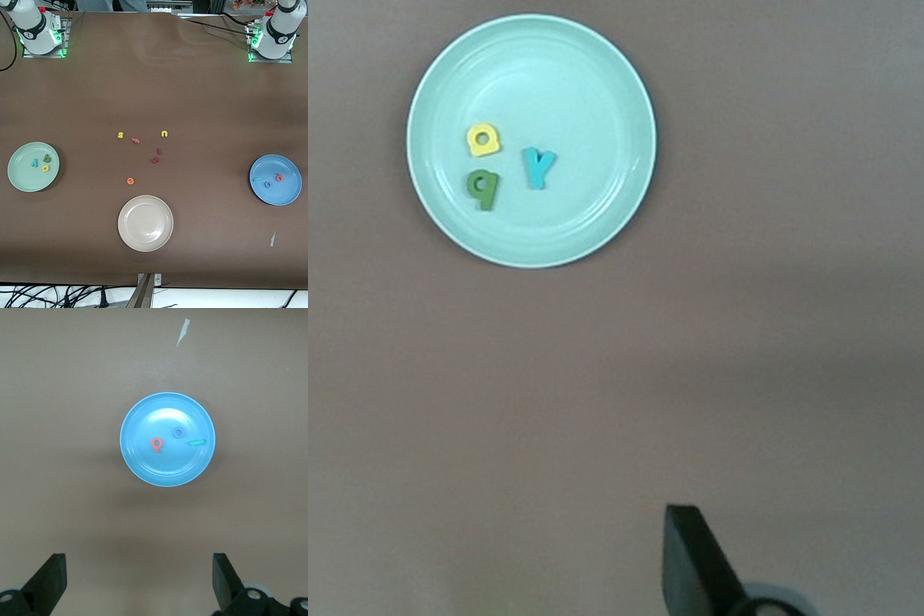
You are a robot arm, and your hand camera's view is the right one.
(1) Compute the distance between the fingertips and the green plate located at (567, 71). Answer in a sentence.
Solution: The green plate located at (567, 71) is 43.3 cm away.
